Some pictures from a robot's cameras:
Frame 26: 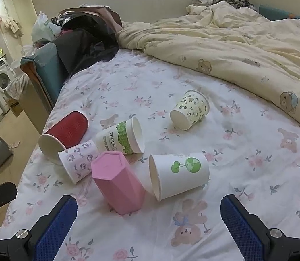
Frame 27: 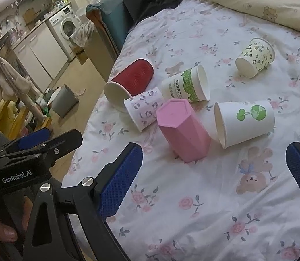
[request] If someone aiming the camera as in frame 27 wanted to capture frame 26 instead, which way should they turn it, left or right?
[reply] right
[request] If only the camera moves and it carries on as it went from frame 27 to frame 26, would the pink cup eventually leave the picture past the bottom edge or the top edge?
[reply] the bottom edge
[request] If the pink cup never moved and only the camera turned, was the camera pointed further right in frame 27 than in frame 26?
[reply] no
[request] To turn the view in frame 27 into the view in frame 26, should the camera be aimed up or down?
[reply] up
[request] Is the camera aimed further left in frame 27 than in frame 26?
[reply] yes
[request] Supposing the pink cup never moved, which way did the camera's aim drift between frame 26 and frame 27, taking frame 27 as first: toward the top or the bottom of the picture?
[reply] the top
